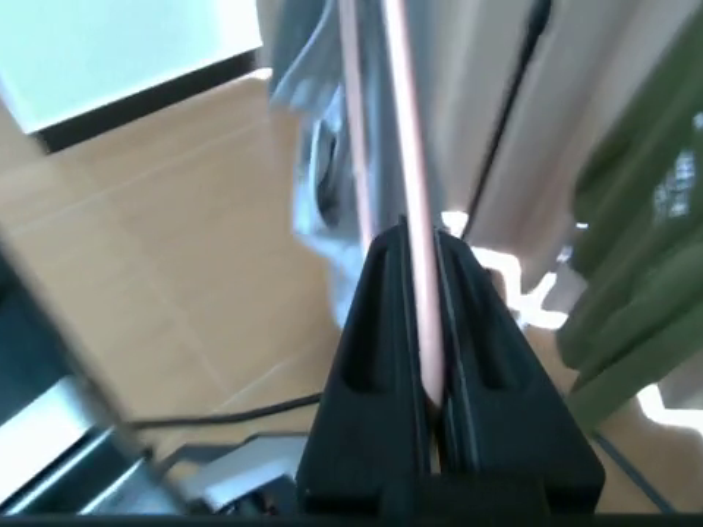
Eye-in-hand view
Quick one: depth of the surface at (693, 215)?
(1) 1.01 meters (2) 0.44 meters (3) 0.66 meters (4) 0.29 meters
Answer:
(2) 0.44 meters
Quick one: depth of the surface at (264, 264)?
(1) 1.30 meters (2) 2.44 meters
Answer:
(1) 1.30 meters
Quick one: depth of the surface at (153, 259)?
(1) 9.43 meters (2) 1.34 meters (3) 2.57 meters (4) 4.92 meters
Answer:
(2) 1.34 meters
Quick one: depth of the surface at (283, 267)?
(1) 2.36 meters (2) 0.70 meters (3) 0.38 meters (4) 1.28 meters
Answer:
(4) 1.28 meters
